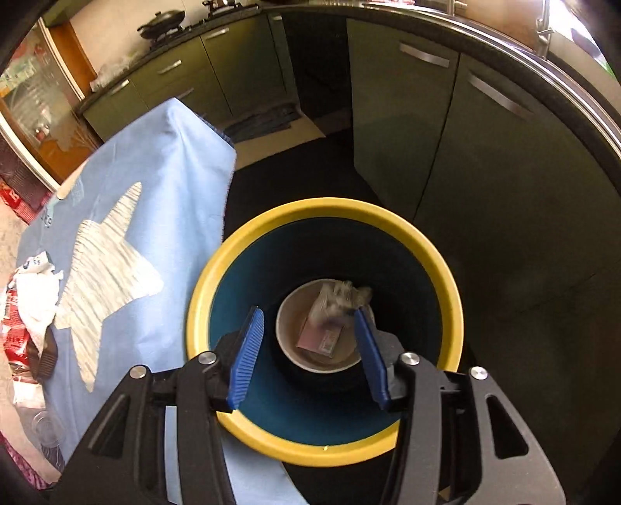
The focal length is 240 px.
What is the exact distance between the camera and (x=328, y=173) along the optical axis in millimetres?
1077

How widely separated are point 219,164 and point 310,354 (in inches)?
11.98

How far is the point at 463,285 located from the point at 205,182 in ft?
2.22

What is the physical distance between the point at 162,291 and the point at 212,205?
0.539 feet

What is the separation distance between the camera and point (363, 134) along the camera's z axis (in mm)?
763

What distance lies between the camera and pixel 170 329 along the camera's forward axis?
16.4cm

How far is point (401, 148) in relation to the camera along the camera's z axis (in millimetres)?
594

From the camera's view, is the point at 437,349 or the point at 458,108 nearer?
the point at 437,349

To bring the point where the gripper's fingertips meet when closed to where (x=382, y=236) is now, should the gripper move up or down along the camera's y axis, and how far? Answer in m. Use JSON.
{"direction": "up", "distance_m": 0.054}

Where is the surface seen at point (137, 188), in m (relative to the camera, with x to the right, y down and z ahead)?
(-0.199, -0.076, 0.219)

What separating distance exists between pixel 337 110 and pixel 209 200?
2.628 feet

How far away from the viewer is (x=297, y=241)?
260 mm

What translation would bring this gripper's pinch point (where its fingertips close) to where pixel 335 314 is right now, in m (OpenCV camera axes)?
(0.035, 0.043, 0.180)

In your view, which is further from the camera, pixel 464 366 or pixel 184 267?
pixel 464 366

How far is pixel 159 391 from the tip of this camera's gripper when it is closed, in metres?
0.09

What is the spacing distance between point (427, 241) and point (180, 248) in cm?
22.7

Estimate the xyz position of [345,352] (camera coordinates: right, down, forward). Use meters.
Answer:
(0.049, 0.127, 0.291)

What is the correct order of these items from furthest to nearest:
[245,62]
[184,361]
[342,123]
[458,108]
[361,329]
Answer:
[245,62] > [342,123] > [458,108] > [184,361] > [361,329]

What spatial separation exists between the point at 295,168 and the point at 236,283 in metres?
1.01

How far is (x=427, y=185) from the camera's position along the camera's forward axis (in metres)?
0.56

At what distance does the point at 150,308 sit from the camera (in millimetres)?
157

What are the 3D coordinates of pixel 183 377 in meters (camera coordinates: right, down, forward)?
(-0.040, 0.040, 0.063)

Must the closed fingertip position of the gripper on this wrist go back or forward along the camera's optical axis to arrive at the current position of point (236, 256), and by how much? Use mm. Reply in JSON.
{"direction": "forward", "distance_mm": 92}

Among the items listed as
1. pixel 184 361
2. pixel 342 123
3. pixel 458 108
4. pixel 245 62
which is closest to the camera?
pixel 184 361

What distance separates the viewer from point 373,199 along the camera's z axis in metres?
0.95

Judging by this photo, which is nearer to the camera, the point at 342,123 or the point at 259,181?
the point at 342,123

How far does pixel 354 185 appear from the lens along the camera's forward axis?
1017 mm
